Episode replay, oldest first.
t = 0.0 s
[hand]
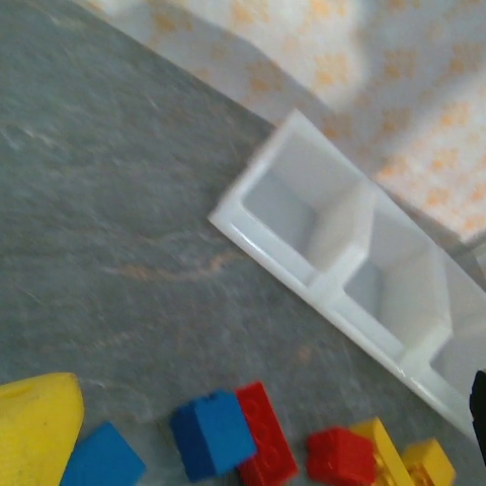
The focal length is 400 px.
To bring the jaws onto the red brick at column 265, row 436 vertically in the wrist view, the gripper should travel 16.0cm down.
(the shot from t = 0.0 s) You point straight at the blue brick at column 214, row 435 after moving 3.4cm left and 12.8cm down.
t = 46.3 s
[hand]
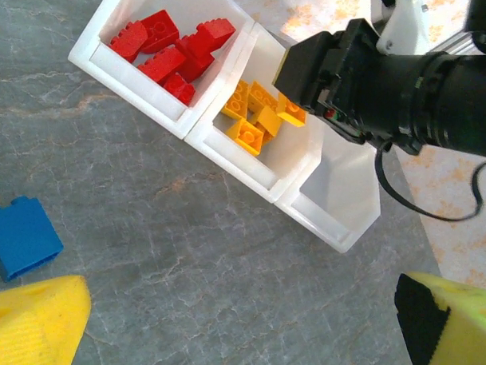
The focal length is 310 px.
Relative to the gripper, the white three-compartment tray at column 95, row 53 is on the left.
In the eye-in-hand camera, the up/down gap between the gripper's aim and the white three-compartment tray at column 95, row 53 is 4.9cm up.
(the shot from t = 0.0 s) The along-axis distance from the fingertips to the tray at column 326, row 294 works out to 23.6cm.
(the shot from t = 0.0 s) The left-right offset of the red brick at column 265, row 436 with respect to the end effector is 0.5cm left.
